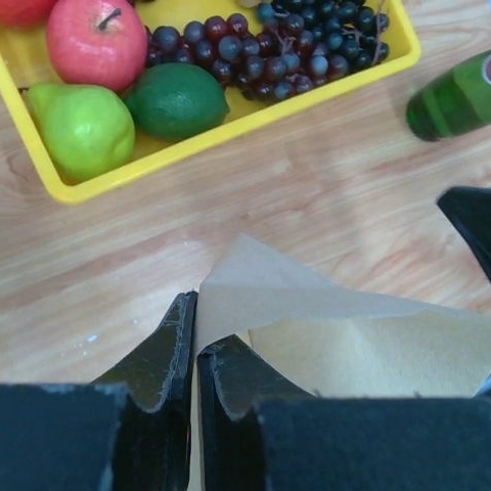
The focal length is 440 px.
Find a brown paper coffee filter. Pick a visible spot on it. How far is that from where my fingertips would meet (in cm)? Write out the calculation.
Where the fingertips would meet: pixel (194, 301), depth ≈ 14.9 cm
Brown paper coffee filter: pixel (354, 343), depth ≈ 14.0 cm
Forward = object depth − fingertip depth = 14.0 − 14.9 = -0.9 cm
Right of the fingertips ≈ 5.1 cm
Down from the fingertips ≈ 1.2 cm
Straight-line distance = √(forward² + right² + down²) = √((-0.9)² + 5.1² + 1.2²) = 5.3 cm
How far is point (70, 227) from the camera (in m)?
0.37
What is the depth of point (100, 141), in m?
0.32
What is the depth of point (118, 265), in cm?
38.3
